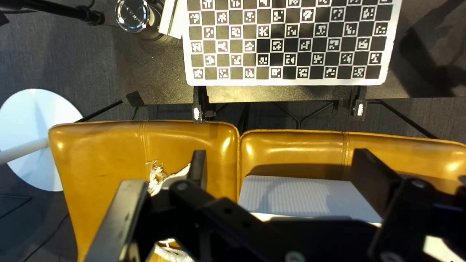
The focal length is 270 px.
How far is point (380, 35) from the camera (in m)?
0.362
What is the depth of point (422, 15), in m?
0.423
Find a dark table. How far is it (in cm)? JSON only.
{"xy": [157, 72], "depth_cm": 50.3}
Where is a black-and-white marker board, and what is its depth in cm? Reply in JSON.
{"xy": [291, 52], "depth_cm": 38.4}
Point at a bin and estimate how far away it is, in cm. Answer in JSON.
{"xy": [291, 195], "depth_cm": 48.6}
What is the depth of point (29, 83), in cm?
147.1
